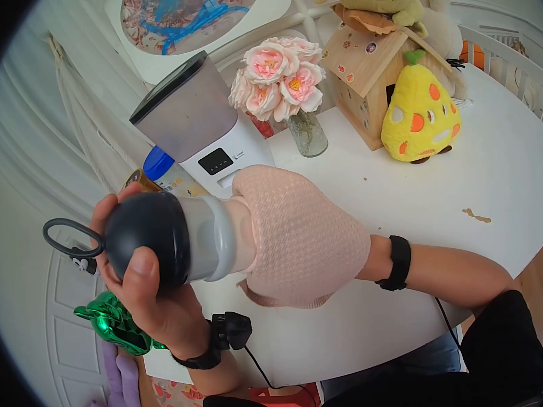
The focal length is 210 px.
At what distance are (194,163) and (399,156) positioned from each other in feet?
1.339

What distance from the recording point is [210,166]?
424 mm

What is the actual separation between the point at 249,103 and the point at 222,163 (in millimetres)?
140

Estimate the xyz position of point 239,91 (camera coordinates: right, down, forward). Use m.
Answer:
(-0.059, -0.190, 0.319)

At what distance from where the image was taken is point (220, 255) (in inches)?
5.90

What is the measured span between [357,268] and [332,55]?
442 millimetres

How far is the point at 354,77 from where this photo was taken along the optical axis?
0.306 m

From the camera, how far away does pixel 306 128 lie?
1.391 ft

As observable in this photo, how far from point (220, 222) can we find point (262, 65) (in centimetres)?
27.0

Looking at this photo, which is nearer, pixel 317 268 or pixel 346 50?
pixel 317 268

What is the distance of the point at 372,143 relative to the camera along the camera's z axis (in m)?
0.408

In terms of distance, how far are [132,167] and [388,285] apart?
3.100 ft

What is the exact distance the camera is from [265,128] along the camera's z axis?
2.236 ft

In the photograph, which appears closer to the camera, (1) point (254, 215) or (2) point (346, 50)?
(1) point (254, 215)

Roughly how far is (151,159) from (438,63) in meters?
0.697

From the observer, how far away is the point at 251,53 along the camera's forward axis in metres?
0.275

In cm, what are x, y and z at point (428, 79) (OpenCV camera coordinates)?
(25.8, -21.1, 23.0)

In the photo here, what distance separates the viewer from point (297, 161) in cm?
48.9

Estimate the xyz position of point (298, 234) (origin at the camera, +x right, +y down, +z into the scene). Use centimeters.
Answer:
(2.4, 2.7, 18.3)

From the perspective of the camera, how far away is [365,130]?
1.377ft
